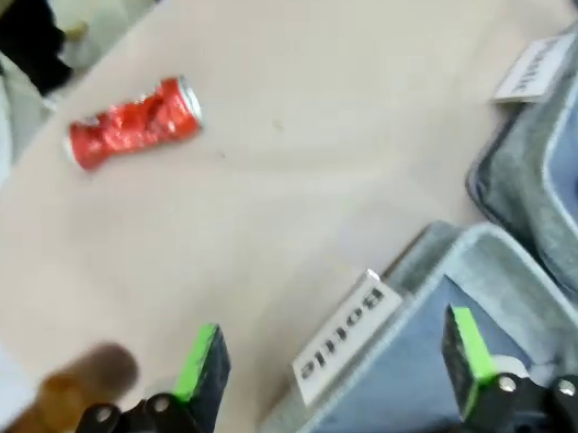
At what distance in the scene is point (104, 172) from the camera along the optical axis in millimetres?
357

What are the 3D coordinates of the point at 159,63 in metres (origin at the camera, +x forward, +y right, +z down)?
(0.366, -0.129, -0.155)

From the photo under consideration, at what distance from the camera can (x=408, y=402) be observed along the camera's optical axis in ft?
1.128

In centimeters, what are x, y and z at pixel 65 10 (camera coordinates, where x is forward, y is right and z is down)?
(129.4, -90.3, -85.1)

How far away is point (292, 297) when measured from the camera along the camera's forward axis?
1.165 feet

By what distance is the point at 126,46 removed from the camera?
36.6cm

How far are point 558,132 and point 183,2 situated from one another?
0.379m

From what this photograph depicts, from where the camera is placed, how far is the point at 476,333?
0.112 metres

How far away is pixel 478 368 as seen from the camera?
96mm

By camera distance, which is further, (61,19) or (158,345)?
(61,19)

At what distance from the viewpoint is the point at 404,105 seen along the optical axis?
0.370m

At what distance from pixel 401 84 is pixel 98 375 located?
388 mm

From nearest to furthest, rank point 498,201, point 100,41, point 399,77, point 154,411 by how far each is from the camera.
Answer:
point 154,411, point 498,201, point 399,77, point 100,41

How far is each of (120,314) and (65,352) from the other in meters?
0.081

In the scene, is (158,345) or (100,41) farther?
(100,41)

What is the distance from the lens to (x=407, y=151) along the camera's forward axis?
367mm

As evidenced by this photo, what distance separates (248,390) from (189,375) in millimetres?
268
